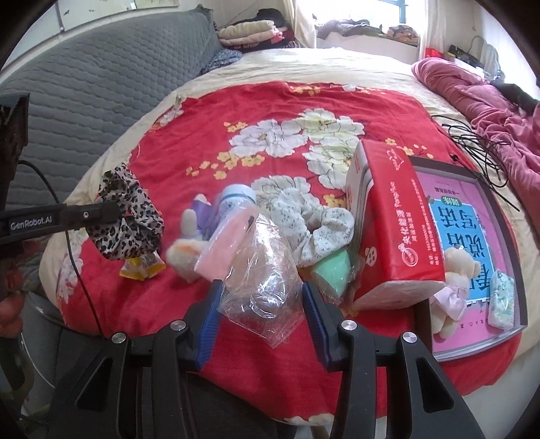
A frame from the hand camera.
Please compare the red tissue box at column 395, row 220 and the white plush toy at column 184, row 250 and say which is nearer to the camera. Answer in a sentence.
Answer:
The nearer to the camera, of the red tissue box at column 395, row 220 and the white plush toy at column 184, row 250, is the red tissue box.
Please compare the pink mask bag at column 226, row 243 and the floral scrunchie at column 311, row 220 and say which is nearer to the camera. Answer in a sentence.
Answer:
The nearer to the camera, of the pink mask bag at column 226, row 243 and the floral scrunchie at column 311, row 220, is the pink mask bag.
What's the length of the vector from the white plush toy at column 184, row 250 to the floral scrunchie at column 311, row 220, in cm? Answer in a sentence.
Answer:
The segment joining the white plush toy at column 184, row 250 and the floral scrunchie at column 311, row 220 has a length of 14.1cm.
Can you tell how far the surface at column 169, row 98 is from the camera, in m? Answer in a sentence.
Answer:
The surface at column 169, row 98 appears at a camera distance of 0.707m.
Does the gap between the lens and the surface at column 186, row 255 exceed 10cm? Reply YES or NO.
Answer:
YES
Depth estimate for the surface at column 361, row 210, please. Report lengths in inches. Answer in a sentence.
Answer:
Measured from the camera, the surface at column 361, row 210 is 7.6in away.
